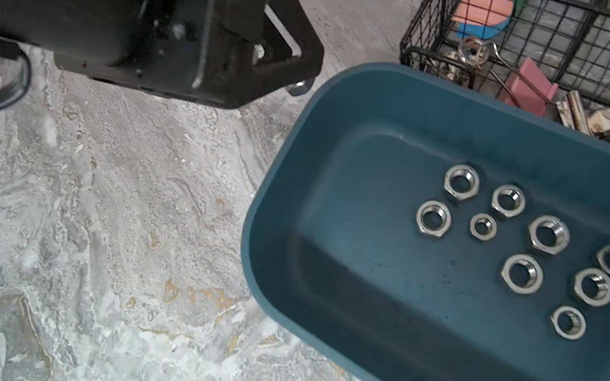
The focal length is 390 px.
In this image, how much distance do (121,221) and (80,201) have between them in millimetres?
47

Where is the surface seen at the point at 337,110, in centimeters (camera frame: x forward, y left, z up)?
(27.3, -2.3, 5.2)

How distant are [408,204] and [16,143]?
0.372 meters

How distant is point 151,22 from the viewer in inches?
5.16

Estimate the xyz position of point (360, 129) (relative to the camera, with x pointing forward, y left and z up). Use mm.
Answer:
(300, -44, 44)

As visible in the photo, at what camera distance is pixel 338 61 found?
1.097ft

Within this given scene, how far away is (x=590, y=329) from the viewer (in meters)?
0.231

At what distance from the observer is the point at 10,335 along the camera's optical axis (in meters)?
0.332

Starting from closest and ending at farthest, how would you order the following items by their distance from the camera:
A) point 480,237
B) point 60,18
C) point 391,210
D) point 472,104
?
point 60,18
point 472,104
point 480,237
point 391,210

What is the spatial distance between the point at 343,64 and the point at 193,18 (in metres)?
0.225

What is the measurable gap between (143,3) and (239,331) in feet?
0.729

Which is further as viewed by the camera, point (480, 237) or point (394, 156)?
point (394, 156)

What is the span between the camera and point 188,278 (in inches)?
12.17

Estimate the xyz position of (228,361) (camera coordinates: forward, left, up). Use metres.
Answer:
(0.283, 0.055, -0.116)

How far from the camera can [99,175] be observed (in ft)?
1.170

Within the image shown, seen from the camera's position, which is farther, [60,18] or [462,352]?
[462,352]

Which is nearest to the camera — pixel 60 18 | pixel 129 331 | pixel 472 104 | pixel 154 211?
pixel 60 18

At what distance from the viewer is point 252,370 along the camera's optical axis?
0.910 feet

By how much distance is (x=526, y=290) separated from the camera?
0.779ft

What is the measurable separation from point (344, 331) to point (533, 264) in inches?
5.07

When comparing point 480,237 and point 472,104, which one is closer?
point 472,104

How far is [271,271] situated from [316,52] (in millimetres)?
137

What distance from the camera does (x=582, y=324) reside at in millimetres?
228
